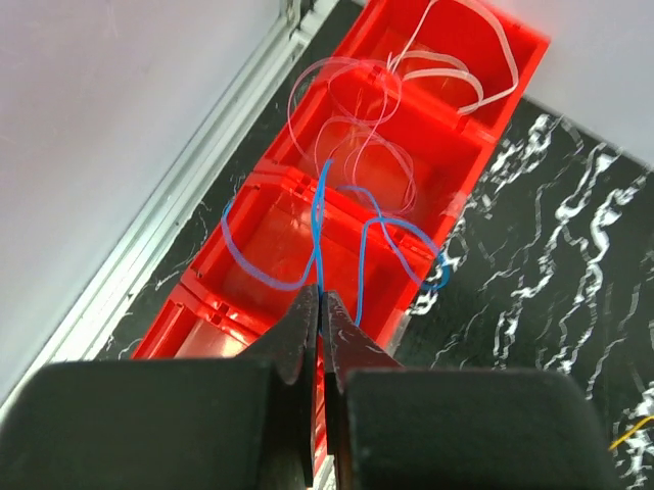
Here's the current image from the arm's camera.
The distance from the camera to the surface at 257,328 is 12.0 inches.
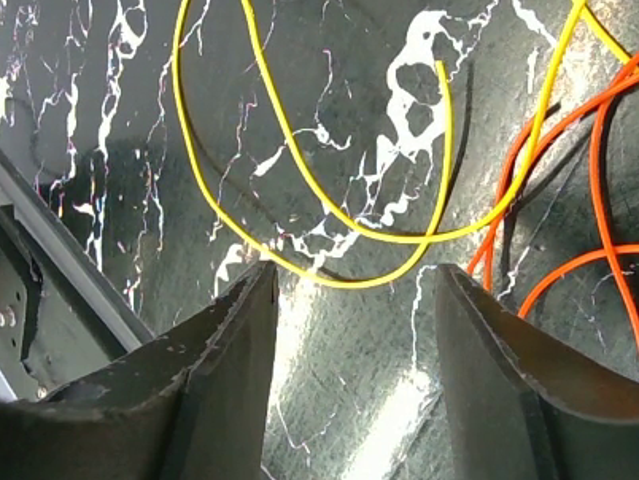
The distance from the camera to the surface at 288,191 is 9.0 inches.
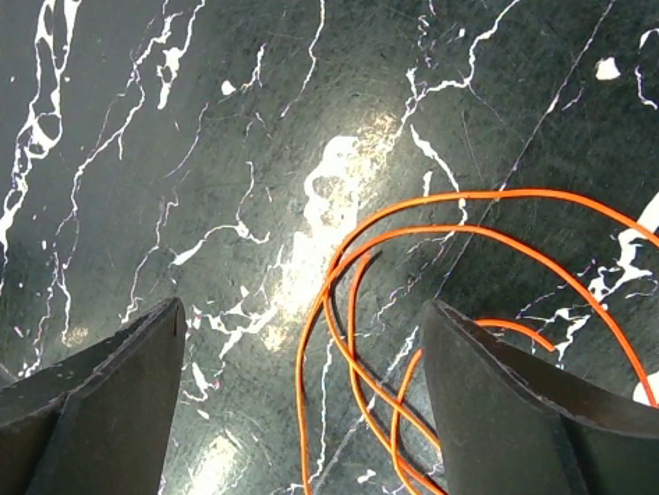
The distance from the camera to the surface at 298,371 is 8.7 inches.
